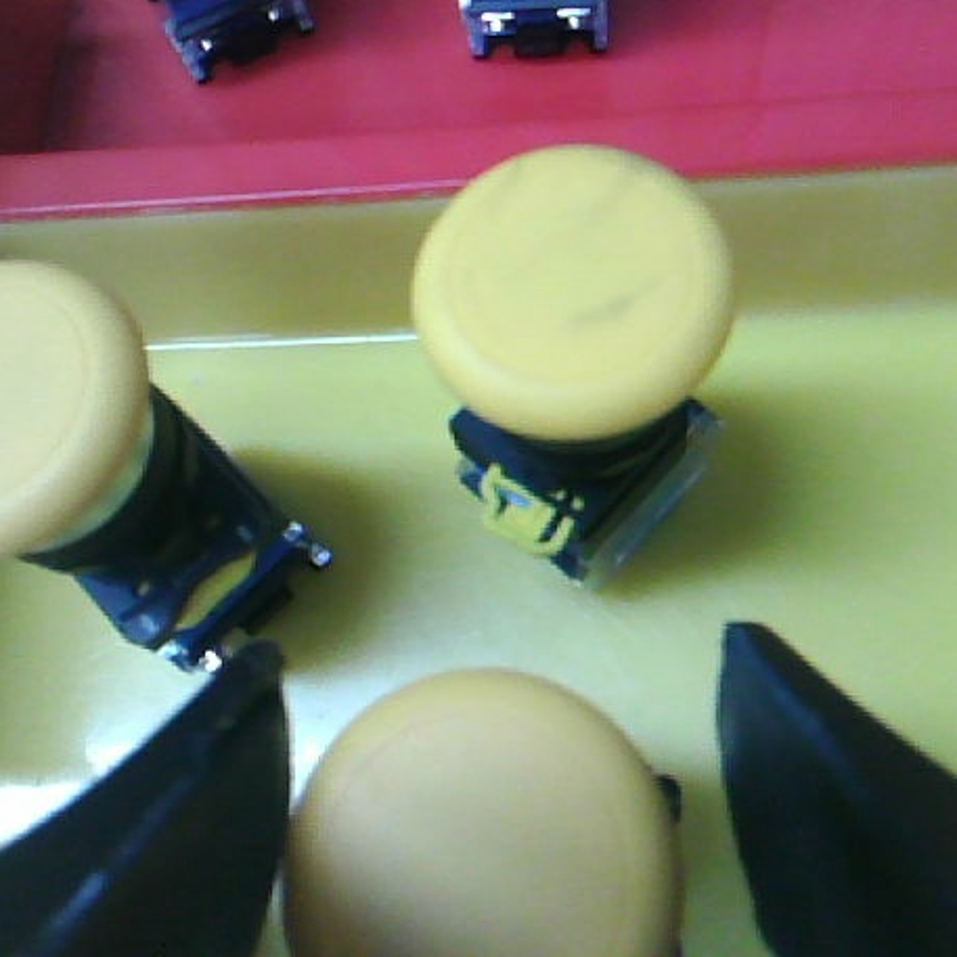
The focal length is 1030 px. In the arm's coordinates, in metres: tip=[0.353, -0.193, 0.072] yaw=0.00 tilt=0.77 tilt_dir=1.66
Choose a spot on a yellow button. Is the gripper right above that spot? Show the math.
Yellow button: at (572, 298)
Where the gripper would land: (520, 713)
Gap right in the picture ≈ 0.008 m
Gap up in the picture ≈ 0.045 m
Picture right, in the arm's axes = (cos(yaw), sin(yaw)) = (cos(0.00), sin(0.00)) = (1.000, 0.000)
Picture up, in the arm's axes = (-sin(yaw), cos(yaw)) = (0.000, 1.000)
Move = gap right × picture right + gap up × picture up = 0.008 × (1.000, 0.000) + 0.045 × (0.000, 1.000) = (0.008, 0.045) m
Target = tip + move = (0.353, -0.193) + (0.008, 0.045) = (0.361, -0.148) m
Distance to move = √(0.008² + 0.045²) = 0.046 m
Lined up (within 0.02 m)? 0.046 ≥ 0.02, so no
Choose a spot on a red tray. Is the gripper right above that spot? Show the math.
Red tray: at (28, 88)
Where the gripper would land: (520, 713)
Gap right in the picture ≈ -0.110 m
Gap up in the picture ≈ 0.144 m
Picture right, in the arm's axes = (cos(yaw), sin(yaw)) = (cos(0.00), sin(0.00)) = (1.000, 0.000)
Picture up, in the arm's axes = (-sin(yaw), cos(yaw)) = (0.000, 1.000)
Move = gap right × picture right + gap up × picture up = -0.110 × (1.000, 0.000) + 0.144 × (0.000, 1.000) = (-0.110, 0.144) m
Target = tip + move = (0.353, -0.193) + (-0.110, 0.144) = (0.243, -0.049) m
Distance to move = √((-0.110)² + 0.144²) = 0.181 m
Lined up (within 0.02 m)? 0.181 ≥ 0.02, so no
